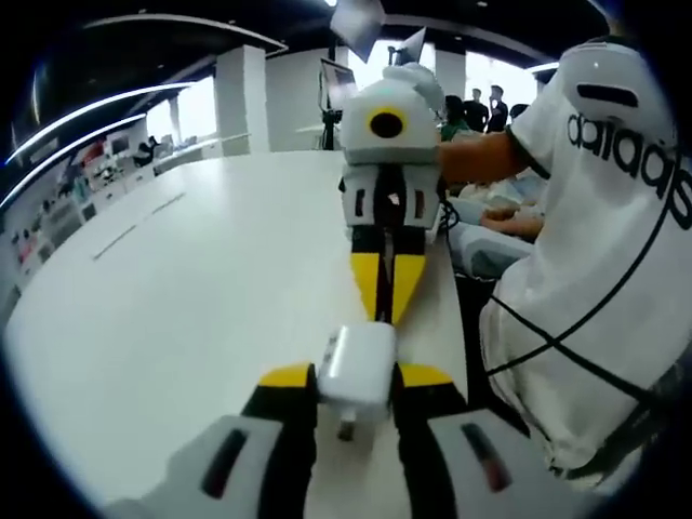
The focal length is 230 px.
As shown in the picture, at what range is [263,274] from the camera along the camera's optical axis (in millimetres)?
205

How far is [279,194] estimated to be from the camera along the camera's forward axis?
0.387 metres

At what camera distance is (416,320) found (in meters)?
0.162

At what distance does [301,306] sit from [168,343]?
4.77 inches

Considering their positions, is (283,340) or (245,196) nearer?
(283,340)

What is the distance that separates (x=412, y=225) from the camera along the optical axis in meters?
0.157

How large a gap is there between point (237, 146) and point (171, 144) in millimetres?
2216

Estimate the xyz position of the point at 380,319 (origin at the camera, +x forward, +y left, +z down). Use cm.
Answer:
(15.3, -2.0, 4.2)

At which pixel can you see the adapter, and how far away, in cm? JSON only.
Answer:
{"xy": [358, 366], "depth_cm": 9.6}

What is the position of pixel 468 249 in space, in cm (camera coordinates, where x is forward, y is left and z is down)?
(44.2, -25.1, -2.1)

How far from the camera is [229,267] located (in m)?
0.213

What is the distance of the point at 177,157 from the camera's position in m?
2.107

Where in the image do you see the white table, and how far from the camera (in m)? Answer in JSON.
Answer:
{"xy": [184, 292], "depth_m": 0.178}

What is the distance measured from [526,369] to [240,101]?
4712 millimetres

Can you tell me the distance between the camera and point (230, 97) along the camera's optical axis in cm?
302.0

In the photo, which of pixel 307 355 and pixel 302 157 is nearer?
pixel 307 355

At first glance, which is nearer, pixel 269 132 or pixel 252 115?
pixel 252 115

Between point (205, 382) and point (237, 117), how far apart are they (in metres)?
4.613

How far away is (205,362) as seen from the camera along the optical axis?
12.4cm
